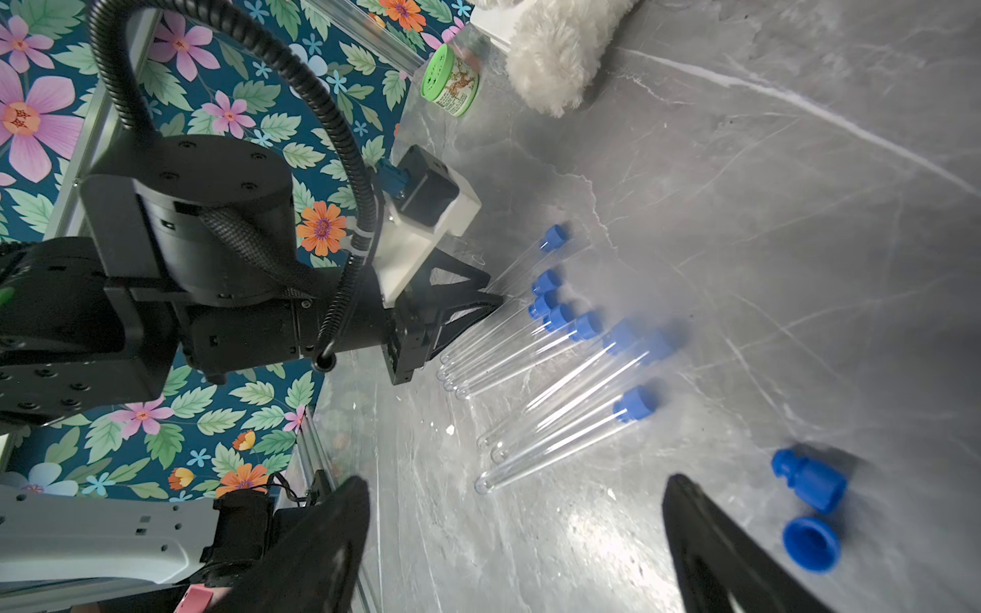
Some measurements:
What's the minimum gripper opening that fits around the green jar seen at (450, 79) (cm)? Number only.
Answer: 7
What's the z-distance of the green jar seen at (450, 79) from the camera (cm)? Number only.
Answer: 44
